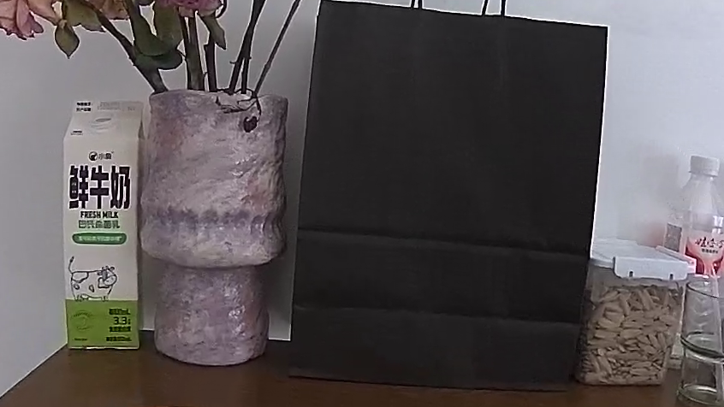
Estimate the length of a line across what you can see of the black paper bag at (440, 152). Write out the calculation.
True size ≈ 24.5 cm
Endpoints: (306, 142), (597, 165)
Size in the image = √((597 - 306)² + (165 - 142)²) = 292 px
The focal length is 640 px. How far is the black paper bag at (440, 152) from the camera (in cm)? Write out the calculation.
Depth = focal length · true size / size in the image = 640 · 24.5 / 292 = 53.7 cm
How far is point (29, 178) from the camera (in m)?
0.625
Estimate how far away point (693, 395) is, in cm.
52.3
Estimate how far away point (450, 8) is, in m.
0.585
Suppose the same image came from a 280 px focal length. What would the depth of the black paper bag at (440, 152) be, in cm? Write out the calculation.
Depth = focal length · true size / size in the image = 280 · 24.5 / 292 = 23.5 cm
